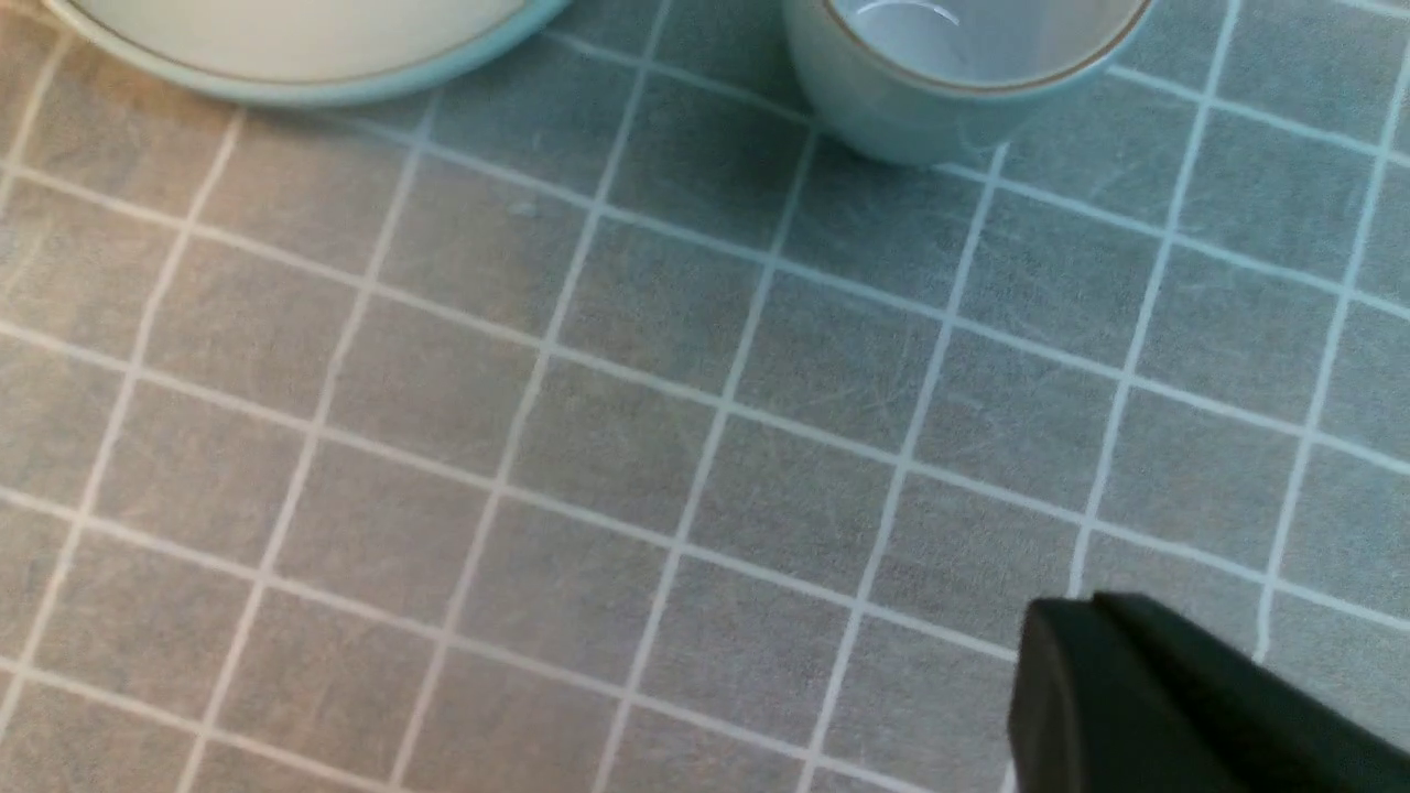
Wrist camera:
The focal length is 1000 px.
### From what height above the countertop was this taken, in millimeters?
256 mm

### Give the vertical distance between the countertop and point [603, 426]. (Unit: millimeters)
0 mm

